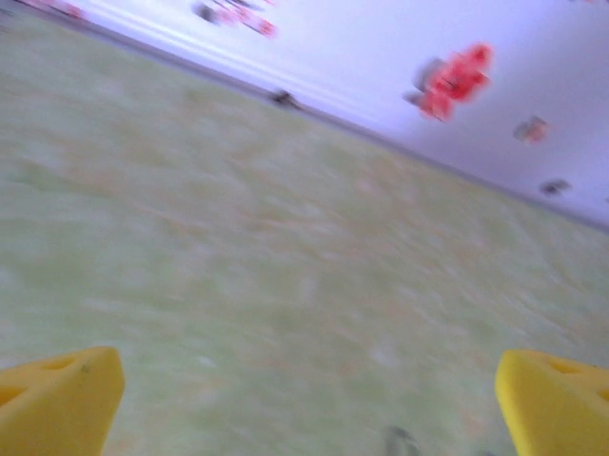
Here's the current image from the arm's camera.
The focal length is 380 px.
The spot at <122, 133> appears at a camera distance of 15.9 in.
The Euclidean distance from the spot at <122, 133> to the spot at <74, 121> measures 1.9 in.
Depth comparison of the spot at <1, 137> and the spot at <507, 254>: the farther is the spot at <507, 254>.
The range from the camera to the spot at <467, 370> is 16.2 in.
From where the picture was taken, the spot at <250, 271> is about 14.9 in away.
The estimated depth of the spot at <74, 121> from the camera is 15.4 in.
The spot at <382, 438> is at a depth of 13.4 in.
